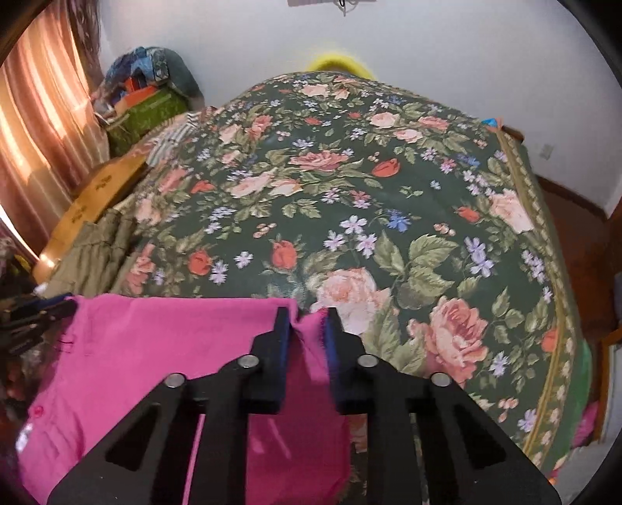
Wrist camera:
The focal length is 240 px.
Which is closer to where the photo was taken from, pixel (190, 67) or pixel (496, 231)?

pixel (496, 231)

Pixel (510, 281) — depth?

123 mm

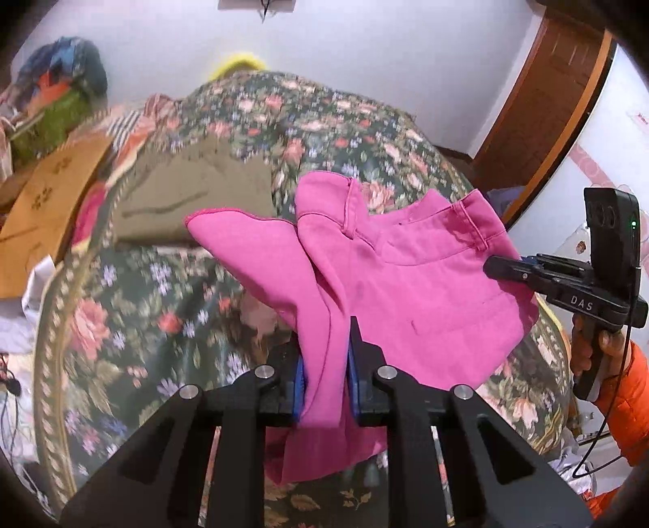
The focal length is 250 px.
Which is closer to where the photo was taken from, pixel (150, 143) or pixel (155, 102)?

pixel (150, 143)

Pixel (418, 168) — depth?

441 mm

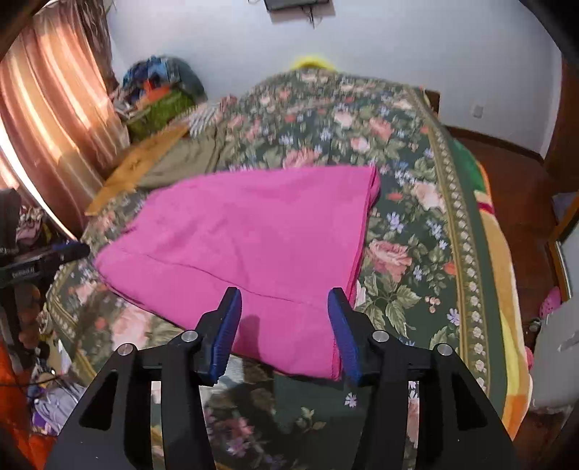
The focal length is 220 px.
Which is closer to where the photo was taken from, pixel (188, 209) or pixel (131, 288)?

pixel (131, 288)

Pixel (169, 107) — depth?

1292 mm

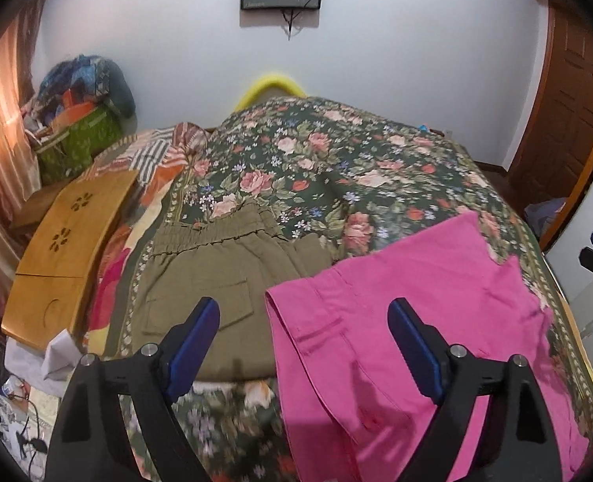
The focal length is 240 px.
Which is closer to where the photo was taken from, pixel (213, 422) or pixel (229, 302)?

pixel (213, 422)

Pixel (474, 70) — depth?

1004 mm

